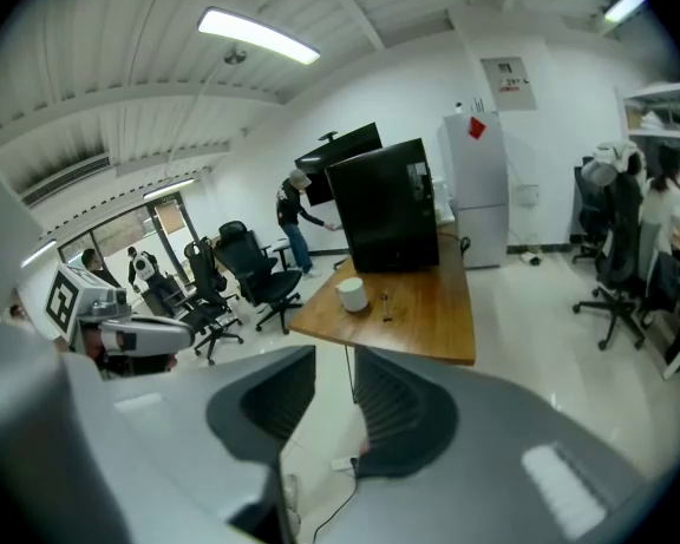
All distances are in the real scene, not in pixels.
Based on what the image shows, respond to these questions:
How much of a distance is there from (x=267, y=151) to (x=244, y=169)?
817 mm

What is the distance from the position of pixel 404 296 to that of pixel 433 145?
1980 millimetres

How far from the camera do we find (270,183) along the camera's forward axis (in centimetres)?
297.7

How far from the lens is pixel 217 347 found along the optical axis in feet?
5.703

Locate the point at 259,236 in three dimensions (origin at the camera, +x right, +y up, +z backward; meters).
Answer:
(-1.901, 0.826, -3.899)

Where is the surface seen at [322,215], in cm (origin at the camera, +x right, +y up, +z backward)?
(-27.5, 92.1, -279.0)

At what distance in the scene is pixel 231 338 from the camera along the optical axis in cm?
185.2

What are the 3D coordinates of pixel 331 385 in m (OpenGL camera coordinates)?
(-0.055, -0.777, -1.110)

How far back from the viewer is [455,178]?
1.316 m

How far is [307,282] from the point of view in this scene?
8.468 feet

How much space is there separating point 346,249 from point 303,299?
1.160 meters

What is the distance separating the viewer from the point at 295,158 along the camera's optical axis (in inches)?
98.33

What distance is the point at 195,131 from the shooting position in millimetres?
1957

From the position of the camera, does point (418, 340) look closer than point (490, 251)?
Yes

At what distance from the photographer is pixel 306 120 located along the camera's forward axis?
2.097 metres

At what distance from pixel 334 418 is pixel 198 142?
14.901 feet

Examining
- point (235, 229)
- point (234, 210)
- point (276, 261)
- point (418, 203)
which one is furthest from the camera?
point (234, 210)

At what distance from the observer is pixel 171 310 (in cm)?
176.1

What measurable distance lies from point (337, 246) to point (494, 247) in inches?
87.33

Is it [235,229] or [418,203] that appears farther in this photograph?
[235,229]

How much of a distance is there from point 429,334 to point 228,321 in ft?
8.397

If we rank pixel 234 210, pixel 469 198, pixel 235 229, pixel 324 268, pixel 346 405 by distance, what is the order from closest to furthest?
pixel 346 405, pixel 469 198, pixel 235 229, pixel 324 268, pixel 234 210

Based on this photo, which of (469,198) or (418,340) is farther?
(469,198)
